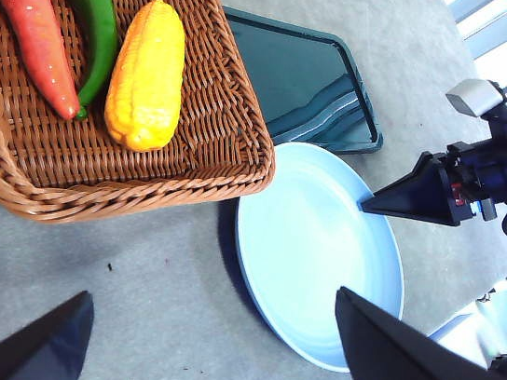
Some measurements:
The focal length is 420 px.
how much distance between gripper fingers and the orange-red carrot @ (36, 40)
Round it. about 22 cm
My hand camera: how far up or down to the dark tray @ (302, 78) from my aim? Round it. up 3 cm
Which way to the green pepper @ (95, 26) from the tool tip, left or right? left
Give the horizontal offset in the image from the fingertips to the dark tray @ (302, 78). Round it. right 10 cm
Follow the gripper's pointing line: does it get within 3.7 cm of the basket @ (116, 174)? no
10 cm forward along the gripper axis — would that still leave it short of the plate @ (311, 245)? yes
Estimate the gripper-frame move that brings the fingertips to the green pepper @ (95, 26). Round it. left 8 cm, up 8 cm and forward 21 cm
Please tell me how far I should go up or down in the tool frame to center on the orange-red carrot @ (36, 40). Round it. up 7 cm
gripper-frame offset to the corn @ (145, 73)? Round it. left 5 cm, up 5 cm and forward 18 cm
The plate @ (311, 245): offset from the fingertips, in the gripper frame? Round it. right 9 cm, down 11 cm and forward 25 cm
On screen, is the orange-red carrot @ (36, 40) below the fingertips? no
